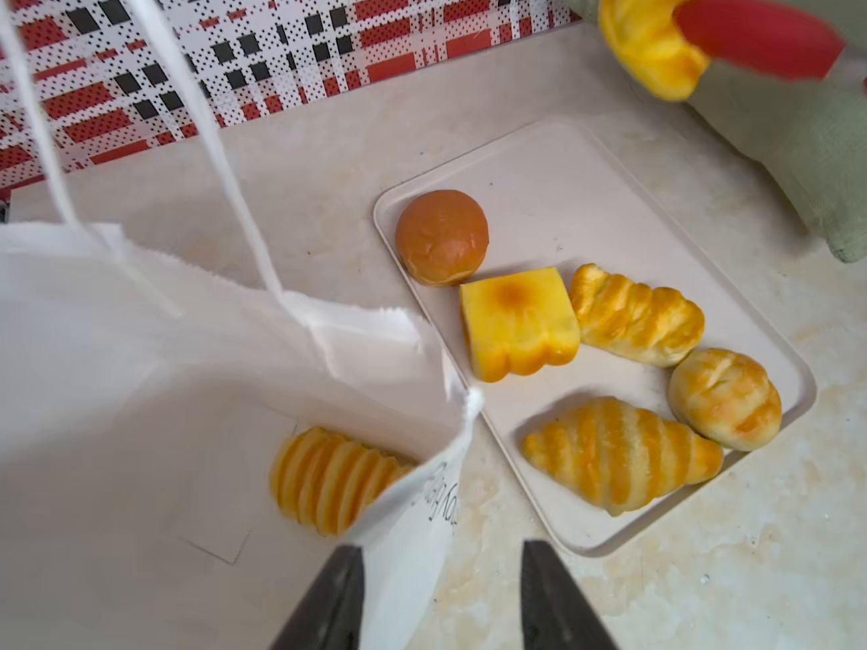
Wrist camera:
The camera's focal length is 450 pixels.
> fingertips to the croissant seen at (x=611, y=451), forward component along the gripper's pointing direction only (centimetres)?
Looks like 18.6 centimetres.
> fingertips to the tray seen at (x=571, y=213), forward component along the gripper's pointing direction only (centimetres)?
Looks like 41.2 centimetres.
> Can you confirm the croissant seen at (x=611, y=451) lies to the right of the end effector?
Yes
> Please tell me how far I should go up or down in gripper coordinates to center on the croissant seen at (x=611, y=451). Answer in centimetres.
You'd move 14.5 centimetres down.
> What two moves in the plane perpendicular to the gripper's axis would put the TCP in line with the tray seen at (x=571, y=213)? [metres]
Move the gripper 0.144 metres to the right and 0.040 metres down.
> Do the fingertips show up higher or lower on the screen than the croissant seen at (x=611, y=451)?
In the image, the fingertips appear lower than the croissant seen at (x=611, y=451).
